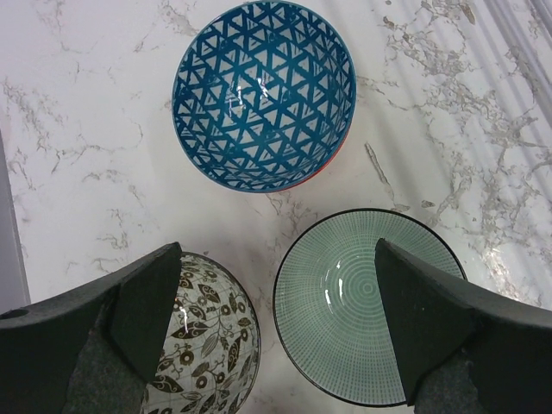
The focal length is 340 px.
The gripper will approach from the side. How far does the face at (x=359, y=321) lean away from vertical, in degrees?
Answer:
76 deg
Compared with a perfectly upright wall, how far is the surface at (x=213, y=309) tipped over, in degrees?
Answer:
79 deg
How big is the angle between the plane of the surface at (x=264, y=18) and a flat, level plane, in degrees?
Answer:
78 deg
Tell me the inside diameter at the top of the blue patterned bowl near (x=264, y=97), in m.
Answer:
0.109 m
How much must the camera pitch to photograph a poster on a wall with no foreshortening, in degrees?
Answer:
74 deg
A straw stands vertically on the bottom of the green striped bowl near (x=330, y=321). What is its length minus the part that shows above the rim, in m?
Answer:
0.044 m
